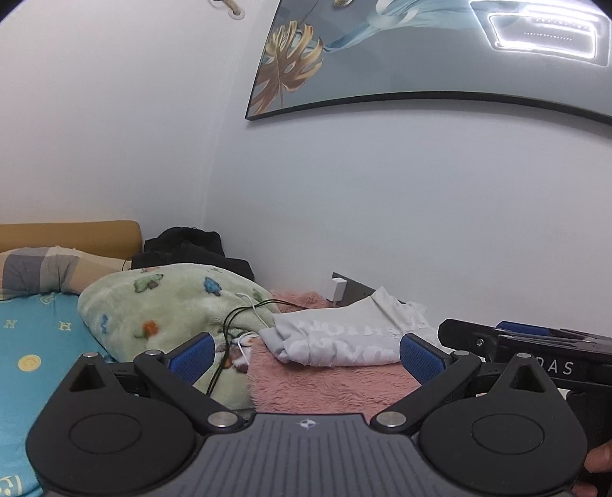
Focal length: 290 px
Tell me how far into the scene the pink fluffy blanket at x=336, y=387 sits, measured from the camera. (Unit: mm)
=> roughly 387 mm
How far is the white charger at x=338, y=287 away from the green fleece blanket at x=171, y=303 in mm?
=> roughly 445 mm
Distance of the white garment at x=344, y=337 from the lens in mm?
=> roughly 446 mm
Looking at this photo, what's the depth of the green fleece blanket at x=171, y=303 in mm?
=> roughly 591 mm
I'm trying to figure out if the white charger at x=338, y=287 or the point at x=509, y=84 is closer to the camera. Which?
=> the point at x=509, y=84
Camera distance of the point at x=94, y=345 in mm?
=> roughly 579 mm
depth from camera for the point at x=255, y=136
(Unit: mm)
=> roughly 1191 mm
